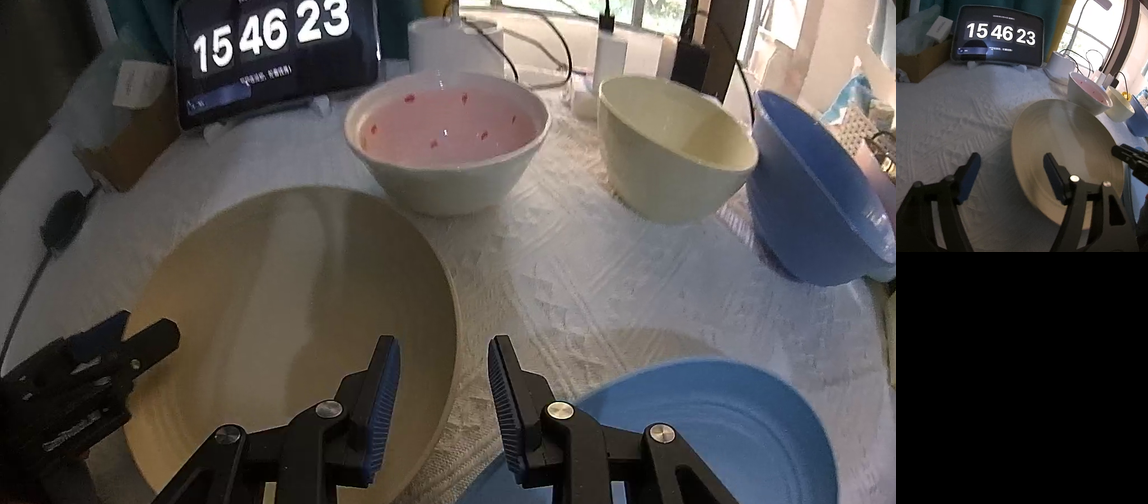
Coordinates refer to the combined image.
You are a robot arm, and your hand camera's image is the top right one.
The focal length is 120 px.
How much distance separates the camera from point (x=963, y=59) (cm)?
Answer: 22.7 centimetres
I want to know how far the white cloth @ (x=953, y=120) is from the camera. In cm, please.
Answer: 14.1 centimetres
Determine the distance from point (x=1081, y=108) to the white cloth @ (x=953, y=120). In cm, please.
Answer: 21.1 centimetres
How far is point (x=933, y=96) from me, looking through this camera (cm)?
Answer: 15.6 centimetres
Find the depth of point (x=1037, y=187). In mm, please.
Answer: 106 millimetres
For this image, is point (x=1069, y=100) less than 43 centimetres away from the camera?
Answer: yep
